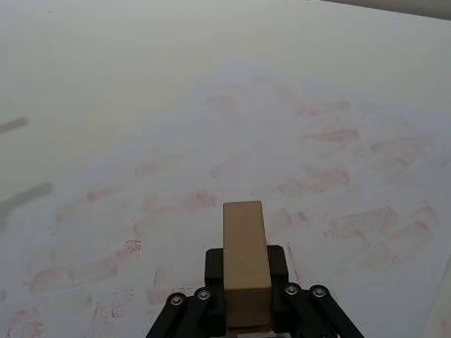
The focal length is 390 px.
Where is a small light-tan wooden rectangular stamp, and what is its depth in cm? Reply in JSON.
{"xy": [246, 239], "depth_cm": 16.2}
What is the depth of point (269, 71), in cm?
31.8
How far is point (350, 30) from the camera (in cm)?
35.7
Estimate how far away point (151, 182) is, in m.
0.232
